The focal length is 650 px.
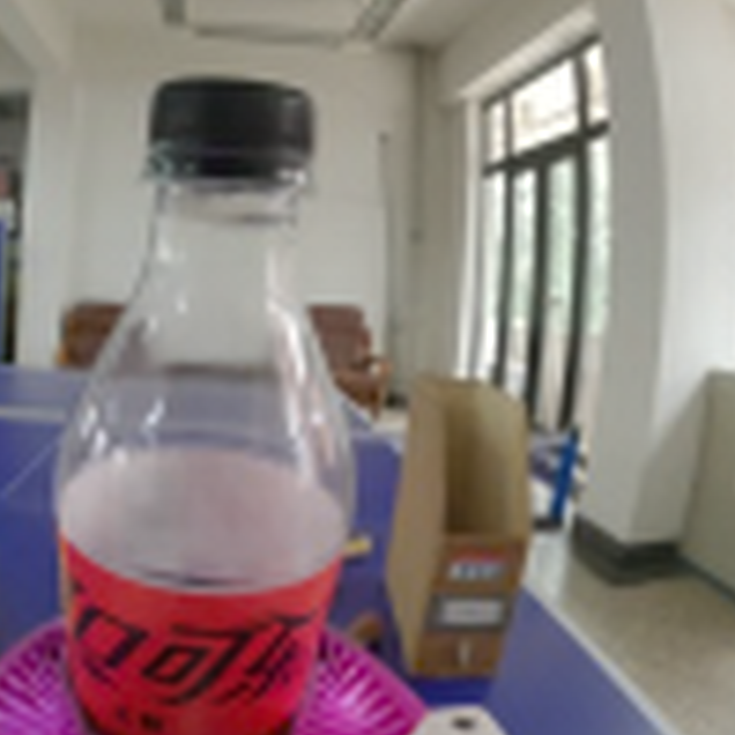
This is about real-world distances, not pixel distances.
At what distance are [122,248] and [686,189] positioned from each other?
16.636ft

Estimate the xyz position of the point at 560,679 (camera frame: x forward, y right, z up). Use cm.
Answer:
(55.6, 20.5, -29.2)

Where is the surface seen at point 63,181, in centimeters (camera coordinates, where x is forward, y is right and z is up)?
(533.1, -272.2, 174.3)

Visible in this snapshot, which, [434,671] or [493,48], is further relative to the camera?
[493,48]

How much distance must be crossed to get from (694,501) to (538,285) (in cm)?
249.3

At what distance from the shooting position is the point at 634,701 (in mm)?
510

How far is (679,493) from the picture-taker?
2.806 m

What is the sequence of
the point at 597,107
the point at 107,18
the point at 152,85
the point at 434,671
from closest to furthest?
the point at 434,671 < the point at 597,107 < the point at 107,18 < the point at 152,85

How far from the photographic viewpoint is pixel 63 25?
15.863 feet

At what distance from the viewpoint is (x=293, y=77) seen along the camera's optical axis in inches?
239.62

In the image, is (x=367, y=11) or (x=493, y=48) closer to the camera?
(x=367, y=11)

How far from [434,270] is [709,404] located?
4074 millimetres

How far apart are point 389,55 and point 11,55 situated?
12.849 ft

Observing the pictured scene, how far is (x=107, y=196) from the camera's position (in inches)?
228.05

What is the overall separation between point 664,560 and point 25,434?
9.297 feet

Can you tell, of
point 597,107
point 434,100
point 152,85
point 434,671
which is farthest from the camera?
point 434,100

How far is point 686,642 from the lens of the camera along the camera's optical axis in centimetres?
208.1

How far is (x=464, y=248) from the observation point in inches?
235.43

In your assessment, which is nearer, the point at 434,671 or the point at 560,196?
the point at 434,671

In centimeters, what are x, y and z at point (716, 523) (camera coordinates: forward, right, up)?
(261.0, 168.0, -69.0)

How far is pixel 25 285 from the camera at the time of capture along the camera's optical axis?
534.7 centimetres

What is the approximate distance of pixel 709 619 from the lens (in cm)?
224.1

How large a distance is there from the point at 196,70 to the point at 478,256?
10.760ft
